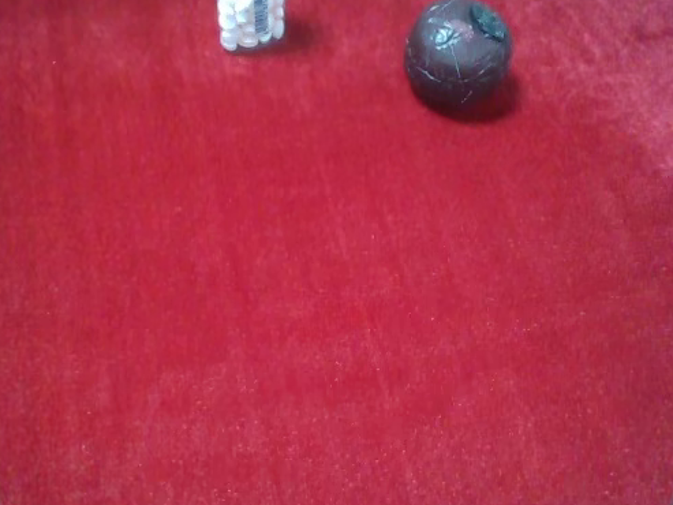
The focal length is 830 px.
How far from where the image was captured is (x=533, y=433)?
384 mm

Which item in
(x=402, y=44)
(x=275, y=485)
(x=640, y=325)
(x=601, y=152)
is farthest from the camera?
(x=402, y=44)

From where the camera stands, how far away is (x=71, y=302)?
0.401 meters

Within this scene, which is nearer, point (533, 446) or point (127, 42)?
point (533, 446)

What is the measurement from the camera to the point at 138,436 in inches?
14.46

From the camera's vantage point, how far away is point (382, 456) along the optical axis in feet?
1.220

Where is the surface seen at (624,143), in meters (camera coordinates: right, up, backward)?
(0.165, 0.062, -0.485)

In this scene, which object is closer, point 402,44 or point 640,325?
point 640,325

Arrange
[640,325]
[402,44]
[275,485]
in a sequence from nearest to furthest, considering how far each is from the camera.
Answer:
1. [275,485]
2. [640,325]
3. [402,44]

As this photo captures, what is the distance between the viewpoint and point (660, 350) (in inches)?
16.30

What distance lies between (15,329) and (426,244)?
0.209m

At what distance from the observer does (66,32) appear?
499 mm

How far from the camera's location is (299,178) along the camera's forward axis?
0.454 metres

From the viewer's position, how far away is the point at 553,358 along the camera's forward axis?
40.6cm

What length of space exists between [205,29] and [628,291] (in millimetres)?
289

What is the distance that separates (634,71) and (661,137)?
5.2cm

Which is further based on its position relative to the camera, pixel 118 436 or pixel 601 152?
pixel 601 152

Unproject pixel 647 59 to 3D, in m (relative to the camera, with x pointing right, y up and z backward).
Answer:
(0.192, 0.119, -0.525)

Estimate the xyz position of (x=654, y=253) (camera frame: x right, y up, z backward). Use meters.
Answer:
(0.167, 0.000, -0.445)

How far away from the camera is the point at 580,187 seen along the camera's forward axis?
46.6cm

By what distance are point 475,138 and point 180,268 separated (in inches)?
7.29

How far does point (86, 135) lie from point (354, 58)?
0.166m

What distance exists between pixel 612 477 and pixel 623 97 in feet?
1.413
